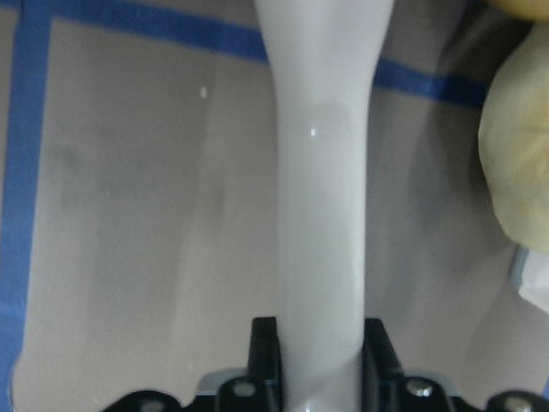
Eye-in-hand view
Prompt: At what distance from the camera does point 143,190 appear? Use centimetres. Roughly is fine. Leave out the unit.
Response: 18

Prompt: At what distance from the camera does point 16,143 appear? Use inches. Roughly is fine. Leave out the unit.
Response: 6

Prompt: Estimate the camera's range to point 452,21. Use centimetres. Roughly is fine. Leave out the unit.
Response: 18

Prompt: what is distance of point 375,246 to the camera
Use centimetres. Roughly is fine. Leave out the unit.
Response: 20

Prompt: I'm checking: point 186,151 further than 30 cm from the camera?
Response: nope

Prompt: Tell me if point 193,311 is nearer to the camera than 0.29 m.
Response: yep

